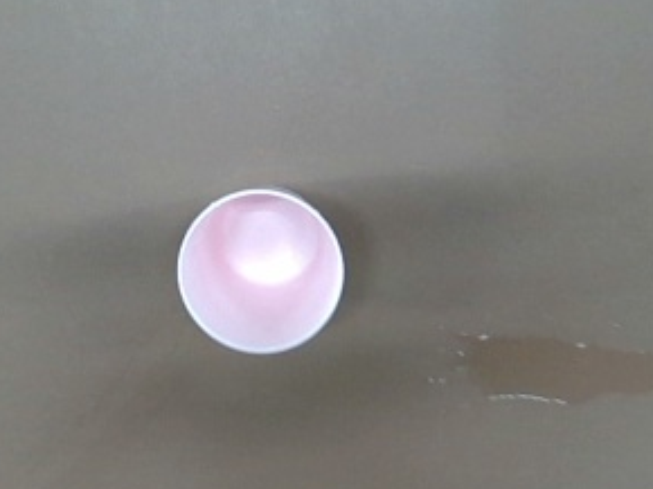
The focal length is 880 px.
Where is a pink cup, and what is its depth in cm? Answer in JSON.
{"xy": [260, 271], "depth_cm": 46.6}
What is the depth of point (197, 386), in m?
0.499
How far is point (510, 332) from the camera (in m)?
0.484
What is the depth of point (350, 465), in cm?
51.0
